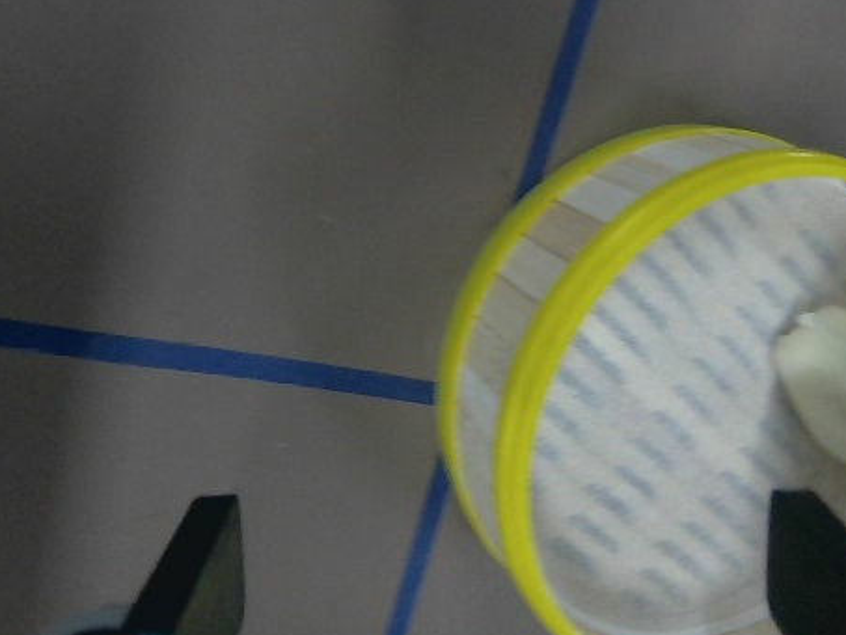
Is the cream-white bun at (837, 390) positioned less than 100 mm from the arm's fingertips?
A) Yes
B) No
B) No
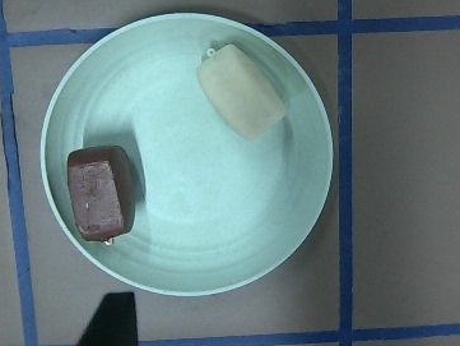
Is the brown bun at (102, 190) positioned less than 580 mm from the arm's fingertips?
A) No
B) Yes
B) Yes
